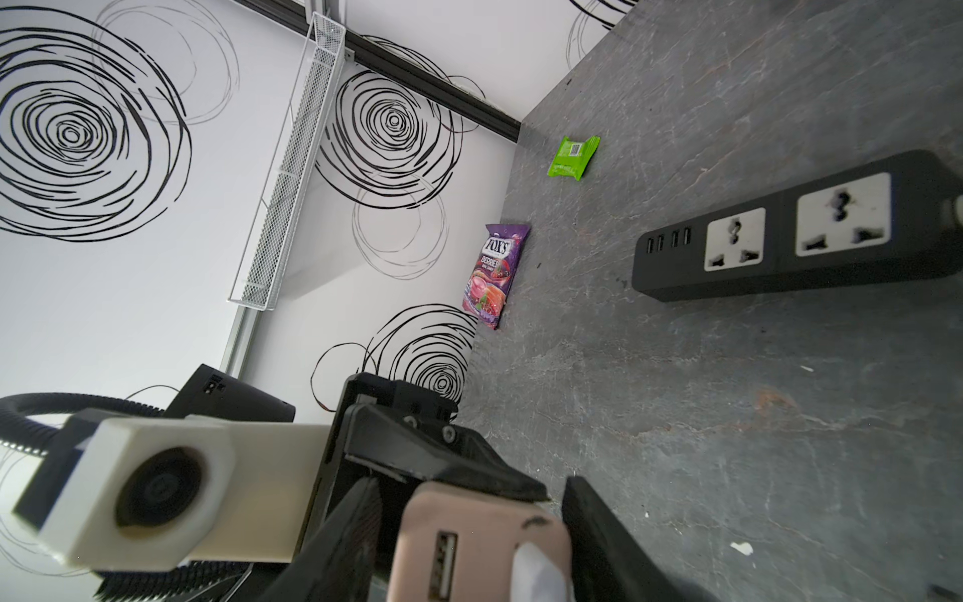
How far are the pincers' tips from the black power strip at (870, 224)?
About 217 mm
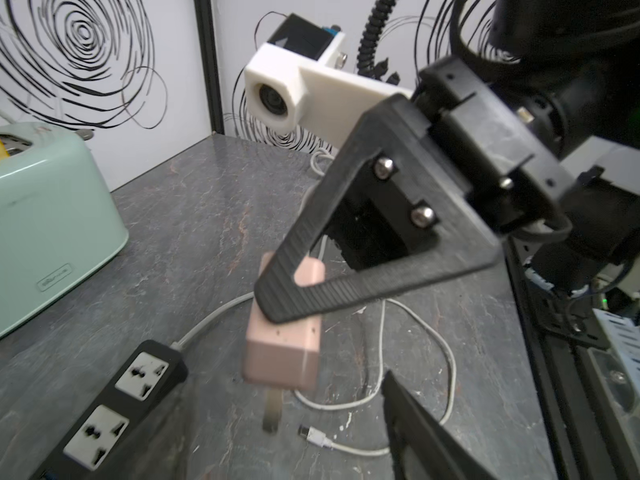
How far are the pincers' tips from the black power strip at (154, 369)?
About 214 mm
